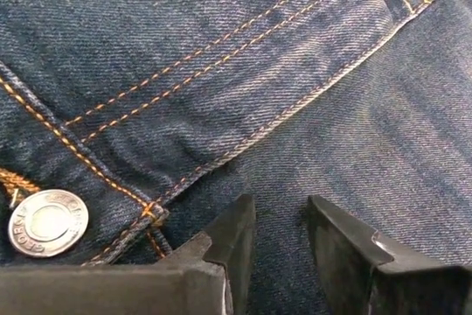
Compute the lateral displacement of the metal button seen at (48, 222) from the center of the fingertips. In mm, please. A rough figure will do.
Best guess: 76 mm to the left.
